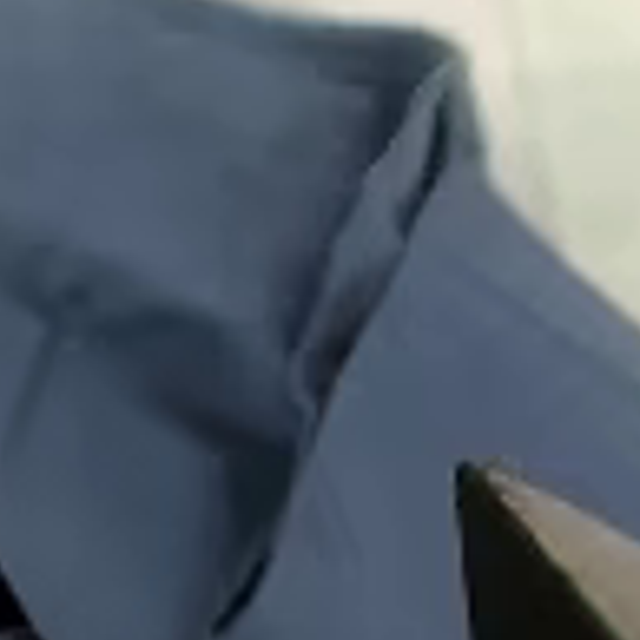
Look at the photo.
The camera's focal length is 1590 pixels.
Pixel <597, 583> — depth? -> 99 mm
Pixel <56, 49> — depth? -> 294 mm
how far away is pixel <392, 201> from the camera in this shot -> 298 mm
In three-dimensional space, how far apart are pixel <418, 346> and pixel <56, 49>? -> 88 mm
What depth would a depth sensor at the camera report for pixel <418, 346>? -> 285 mm
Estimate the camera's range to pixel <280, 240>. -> 291 mm
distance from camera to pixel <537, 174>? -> 321 mm
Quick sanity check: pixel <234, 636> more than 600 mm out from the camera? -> no
